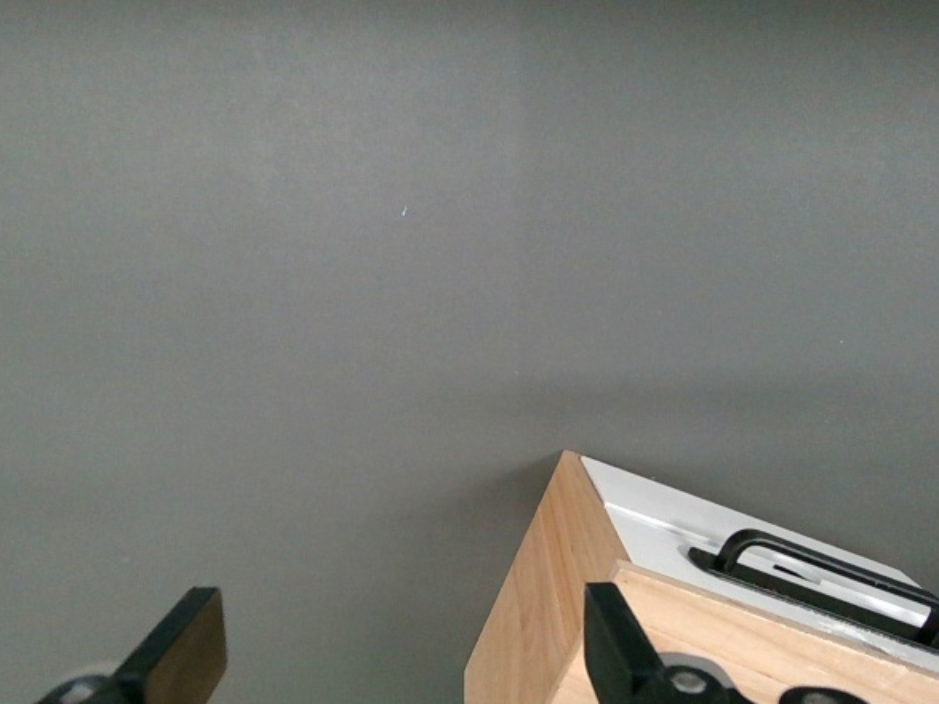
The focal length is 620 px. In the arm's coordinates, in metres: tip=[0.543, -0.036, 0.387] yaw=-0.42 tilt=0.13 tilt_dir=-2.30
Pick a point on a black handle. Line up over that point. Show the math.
Black handle: pixel (899, 591)
Spot straight below the gripper: (450, 365)
Offset right in the image ≈ 0.317 m
Offset up in the image ≈ -0.140 m
Image right, in the arm's axes = (cos(yaw), sin(yaw)) = (cos(-0.42), sin(-0.42)) = (0.913, -0.408)
Image up, in the arm's axes = (-sin(yaw), cos(yaw)) = (0.408, 0.913)
Move = offset right · image right + offset up · image up = 0.317 · (0.913, -0.408) + (-0.140) · (0.408, 0.913) = (0.232, -0.257) m
Goal = tip + move = (0.543, -0.036) + (0.232, -0.257) = (0.775, -0.293) m
Distance to move = √(0.232² + (-0.257)²) = 0.346 m
Lined up already (within 0.02 m)? 0.346 ≥ 0.02, so no
